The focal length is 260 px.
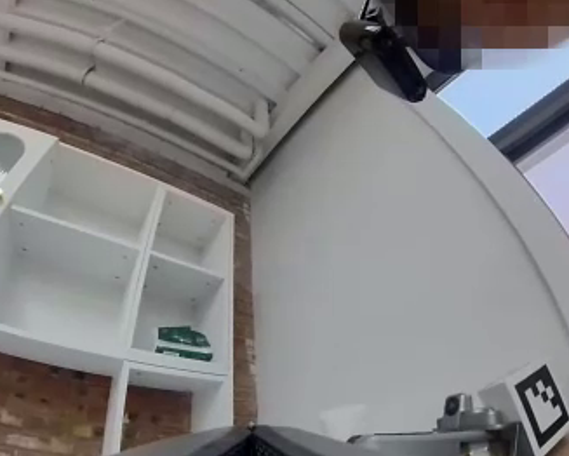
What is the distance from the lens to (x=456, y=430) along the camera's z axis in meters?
0.160

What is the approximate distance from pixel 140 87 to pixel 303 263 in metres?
1.301

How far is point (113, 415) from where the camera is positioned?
420 millimetres

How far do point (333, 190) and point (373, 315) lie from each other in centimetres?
62.1

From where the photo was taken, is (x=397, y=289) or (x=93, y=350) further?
(x=397, y=289)

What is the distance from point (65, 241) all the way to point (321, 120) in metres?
1.437

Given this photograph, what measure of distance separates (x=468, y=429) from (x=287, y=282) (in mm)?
1048

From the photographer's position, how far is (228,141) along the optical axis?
1534 mm

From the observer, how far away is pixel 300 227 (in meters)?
1.305

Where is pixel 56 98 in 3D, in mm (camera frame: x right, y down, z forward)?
(-1251, -831, 1177)

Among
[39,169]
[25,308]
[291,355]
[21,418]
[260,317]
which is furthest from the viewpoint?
[260,317]

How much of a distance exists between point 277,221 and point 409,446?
53.62 inches

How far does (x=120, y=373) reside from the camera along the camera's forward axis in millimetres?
477

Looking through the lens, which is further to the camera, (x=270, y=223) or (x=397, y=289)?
(x=270, y=223)

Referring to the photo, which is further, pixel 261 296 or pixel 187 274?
pixel 261 296

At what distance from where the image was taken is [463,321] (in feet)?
1.946

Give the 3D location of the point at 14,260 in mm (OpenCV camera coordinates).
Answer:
(-872, 52, 603)

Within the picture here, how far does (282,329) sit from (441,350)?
2.141 ft

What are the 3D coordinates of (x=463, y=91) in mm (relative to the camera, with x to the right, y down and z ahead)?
(985, -792, 1324)

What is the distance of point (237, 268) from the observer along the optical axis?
1400 mm

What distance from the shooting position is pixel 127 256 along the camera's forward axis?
0.725m

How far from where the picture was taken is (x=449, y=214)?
0.760 m

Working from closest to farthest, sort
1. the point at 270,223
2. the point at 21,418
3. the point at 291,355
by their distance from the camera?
the point at 21,418, the point at 291,355, the point at 270,223
